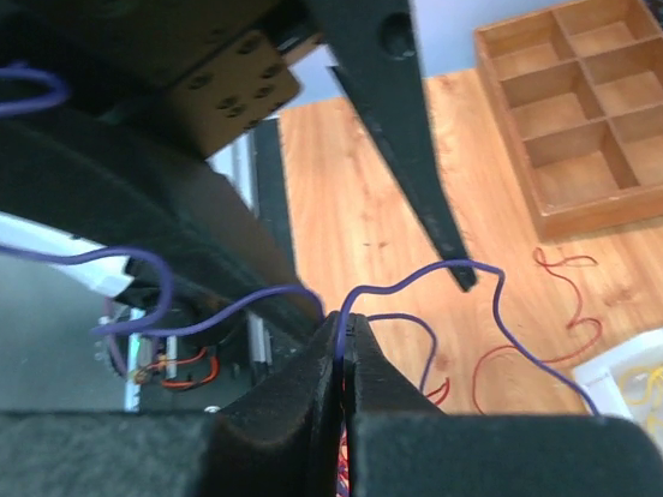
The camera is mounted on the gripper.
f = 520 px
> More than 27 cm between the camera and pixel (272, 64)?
no
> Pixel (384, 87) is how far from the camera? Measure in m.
0.109 m
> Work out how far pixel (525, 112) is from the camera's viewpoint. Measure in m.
0.550 m
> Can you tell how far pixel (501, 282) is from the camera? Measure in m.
0.464 m
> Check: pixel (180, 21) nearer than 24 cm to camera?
yes
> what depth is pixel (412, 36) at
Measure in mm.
104 mm
